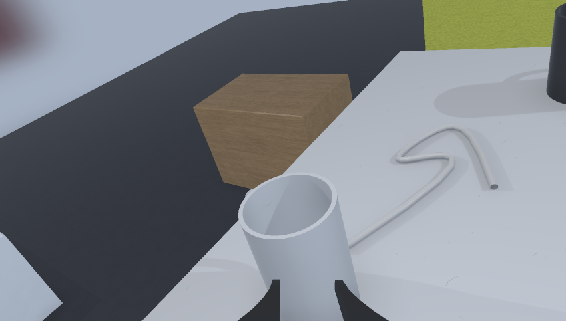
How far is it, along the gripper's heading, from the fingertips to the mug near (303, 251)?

74 millimeters.

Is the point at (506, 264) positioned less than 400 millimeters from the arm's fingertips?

Yes.

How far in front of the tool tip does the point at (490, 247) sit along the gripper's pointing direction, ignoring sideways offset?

147 millimeters.

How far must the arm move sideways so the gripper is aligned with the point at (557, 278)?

Right: 181 millimeters.

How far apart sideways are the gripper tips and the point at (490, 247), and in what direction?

Right: 152 millimeters.

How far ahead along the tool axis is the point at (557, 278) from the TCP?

111 millimeters.

